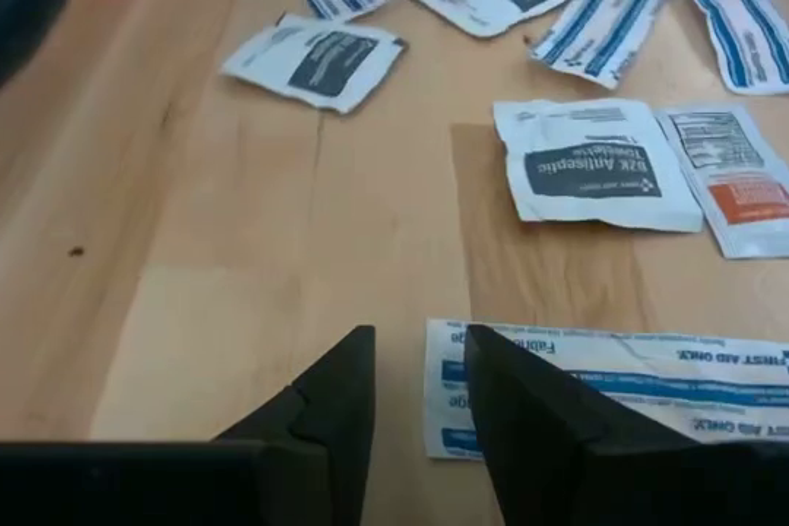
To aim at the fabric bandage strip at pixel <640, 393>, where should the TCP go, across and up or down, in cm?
Along its own axes, the gripper should go toward the fabric bandage strip at pixel <640, 393> by 4.9 centimeters to the right and 0.8 centimeters down.
